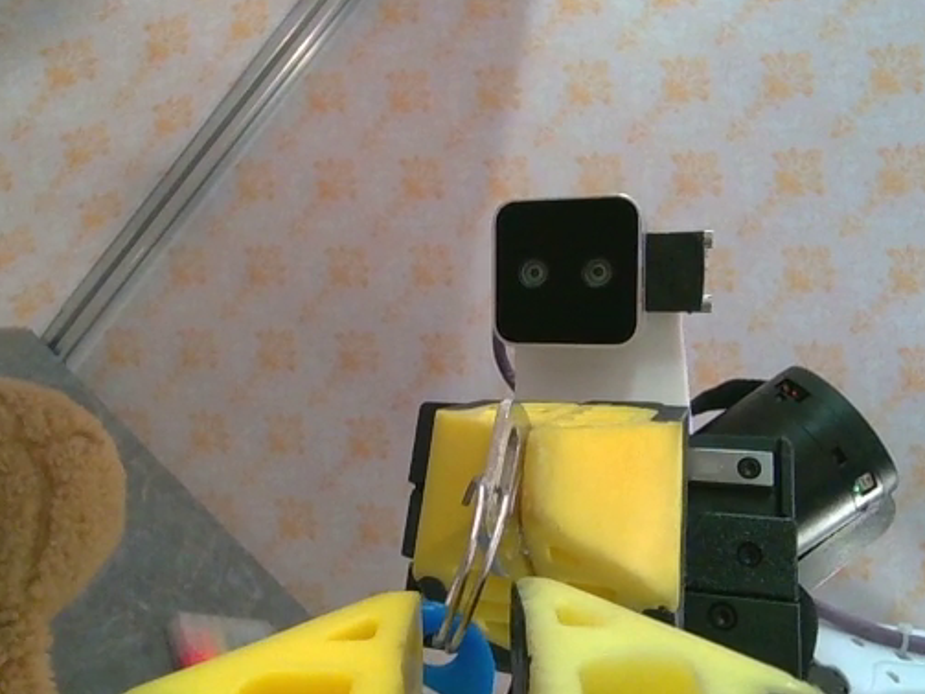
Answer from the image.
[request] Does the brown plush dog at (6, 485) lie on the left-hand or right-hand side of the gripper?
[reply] left
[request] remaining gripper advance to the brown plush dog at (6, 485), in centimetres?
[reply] 17.8 centimetres
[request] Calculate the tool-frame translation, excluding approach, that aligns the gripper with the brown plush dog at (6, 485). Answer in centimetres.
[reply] 19.9 centimetres to the left / 11.3 centimetres down
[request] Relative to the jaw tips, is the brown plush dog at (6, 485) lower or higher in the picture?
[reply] higher
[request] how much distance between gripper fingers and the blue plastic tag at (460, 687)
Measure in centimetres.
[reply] 0.9 centimetres
